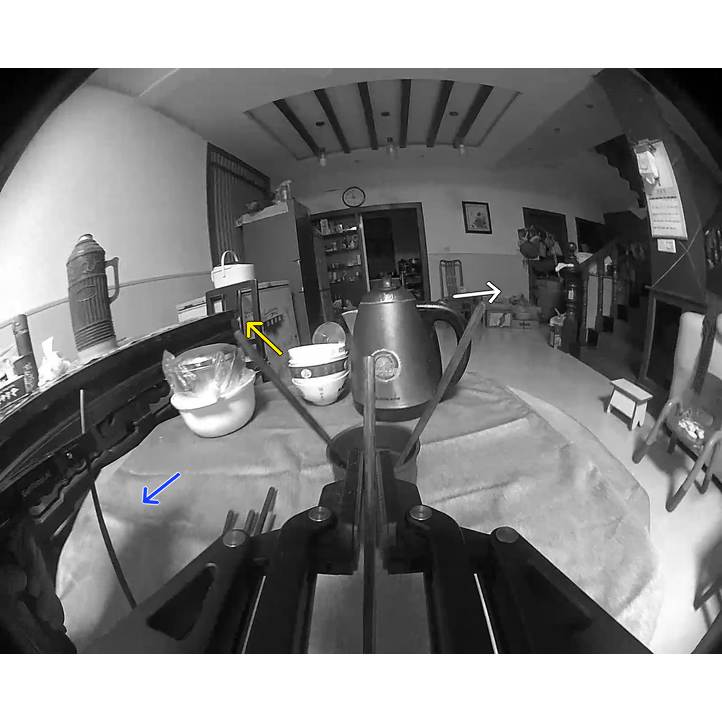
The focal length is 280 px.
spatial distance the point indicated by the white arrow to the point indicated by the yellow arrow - 4.2 m
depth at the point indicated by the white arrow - 4.2 m
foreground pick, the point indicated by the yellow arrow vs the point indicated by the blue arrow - The point indicated by the blue arrow
